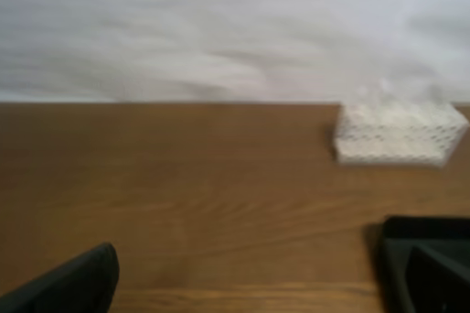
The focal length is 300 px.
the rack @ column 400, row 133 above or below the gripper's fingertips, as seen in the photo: above
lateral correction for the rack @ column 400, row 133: right
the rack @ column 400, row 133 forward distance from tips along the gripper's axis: 35.8 centimeters
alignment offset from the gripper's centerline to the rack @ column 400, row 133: right 19.1 centimeters, down 10.1 centimeters
